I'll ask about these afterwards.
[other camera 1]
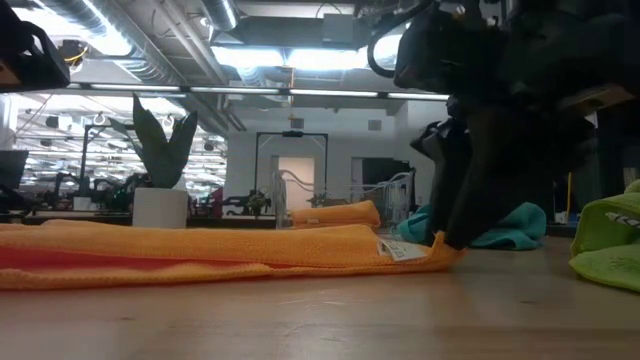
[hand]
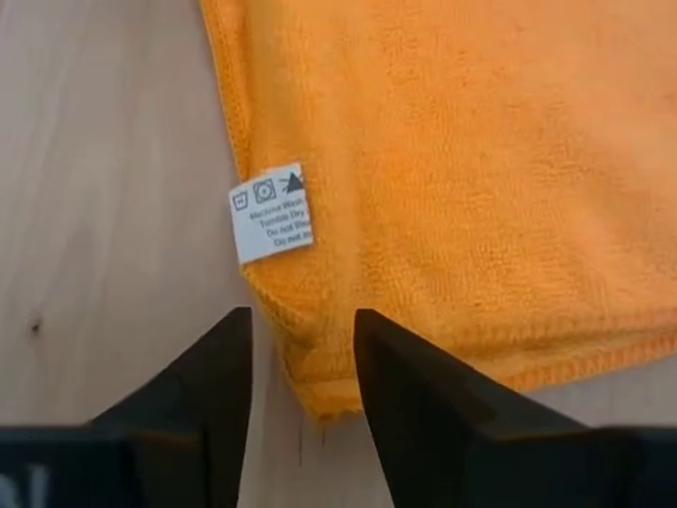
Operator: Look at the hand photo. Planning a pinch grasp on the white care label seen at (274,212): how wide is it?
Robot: I'd estimate 2.1 cm.
